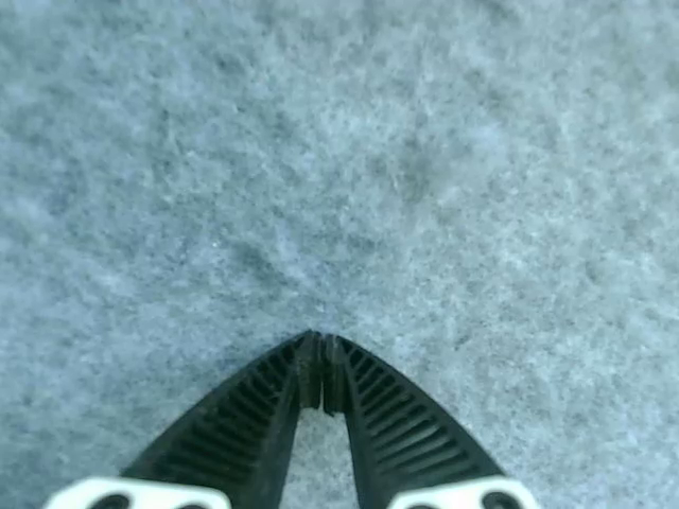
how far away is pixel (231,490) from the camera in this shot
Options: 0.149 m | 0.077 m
0.077 m
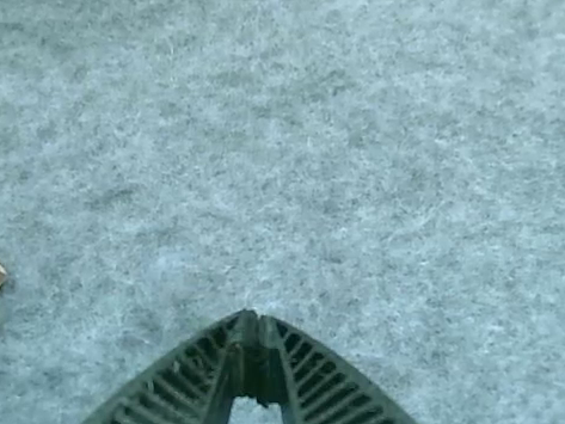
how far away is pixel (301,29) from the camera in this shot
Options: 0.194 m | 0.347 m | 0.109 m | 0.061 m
0.194 m
